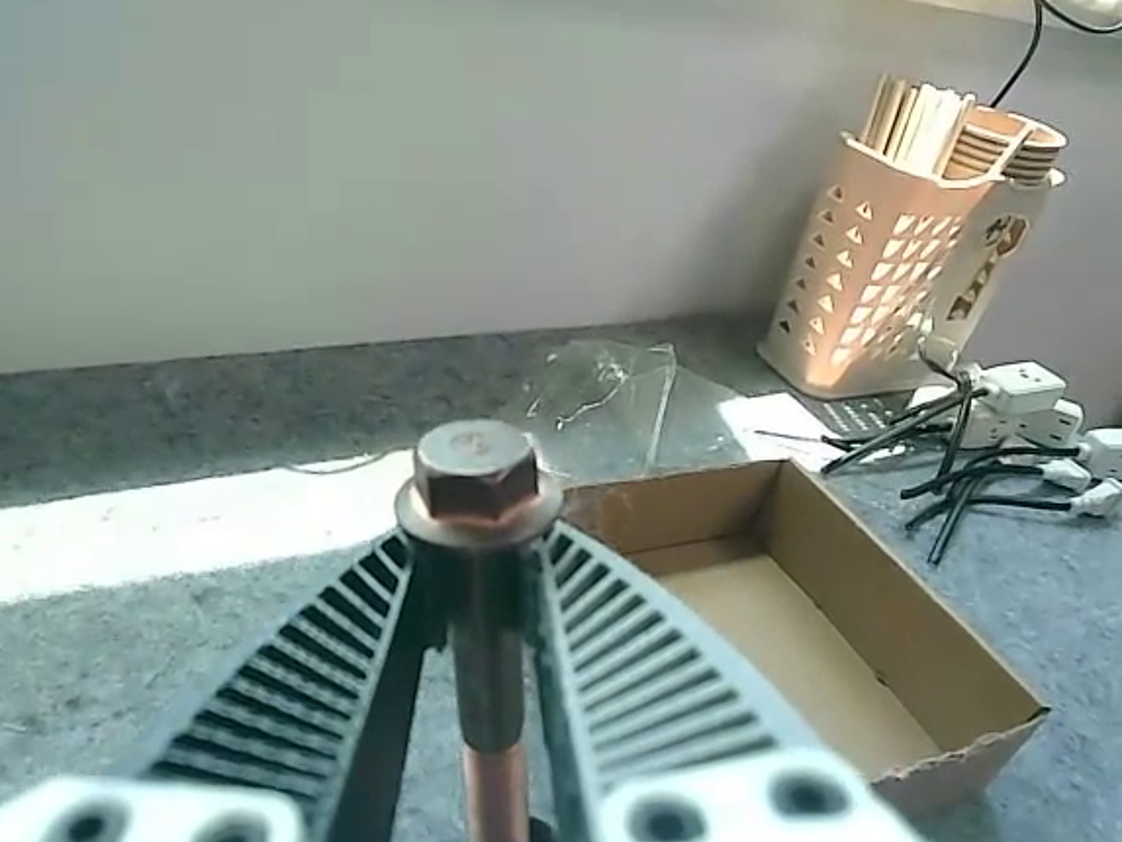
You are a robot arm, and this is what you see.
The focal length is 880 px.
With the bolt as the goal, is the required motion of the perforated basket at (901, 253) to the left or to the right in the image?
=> Left.
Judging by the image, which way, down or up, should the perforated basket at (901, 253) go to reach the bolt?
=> Down.
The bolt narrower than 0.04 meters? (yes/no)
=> Yes.
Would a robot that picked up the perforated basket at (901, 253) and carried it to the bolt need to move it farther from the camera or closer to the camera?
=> Closer.
